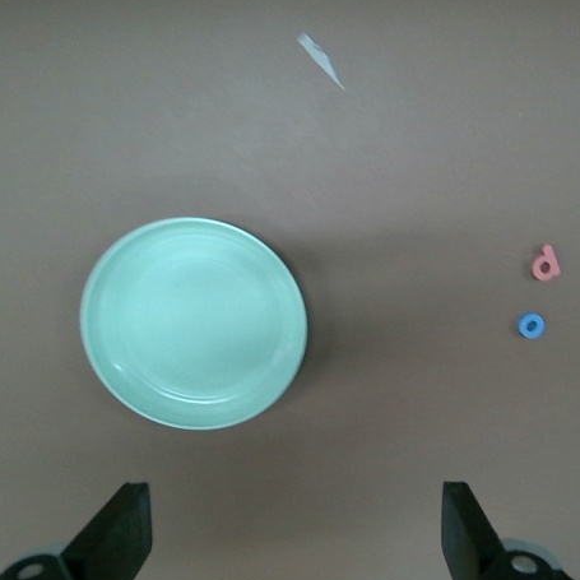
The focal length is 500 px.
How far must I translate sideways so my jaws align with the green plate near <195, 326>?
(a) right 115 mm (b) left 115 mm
b

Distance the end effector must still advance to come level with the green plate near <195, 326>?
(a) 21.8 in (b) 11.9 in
b

